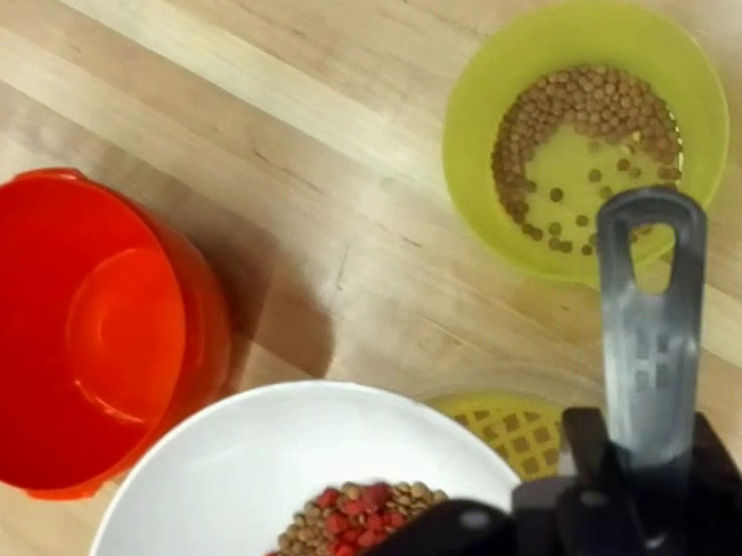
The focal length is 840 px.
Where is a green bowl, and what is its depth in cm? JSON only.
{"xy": [474, 145], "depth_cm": 38.1}
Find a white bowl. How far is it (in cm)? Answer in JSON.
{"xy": [184, 509], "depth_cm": 29.7}
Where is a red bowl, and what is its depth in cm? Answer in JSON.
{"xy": [0, 340], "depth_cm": 40.7}
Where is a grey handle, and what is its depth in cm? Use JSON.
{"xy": [654, 345], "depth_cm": 14.5}
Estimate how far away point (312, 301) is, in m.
0.42
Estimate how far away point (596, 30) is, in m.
0.36
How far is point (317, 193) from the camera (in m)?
0.42
